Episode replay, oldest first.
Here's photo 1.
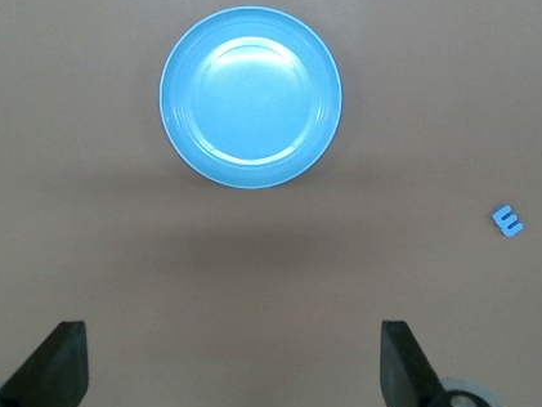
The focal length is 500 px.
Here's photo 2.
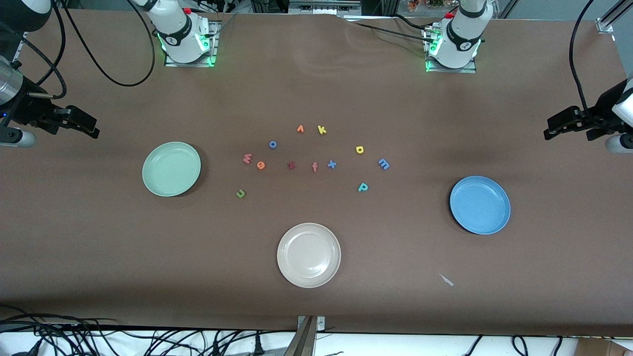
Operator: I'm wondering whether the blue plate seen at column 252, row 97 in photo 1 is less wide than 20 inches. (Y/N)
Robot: Y
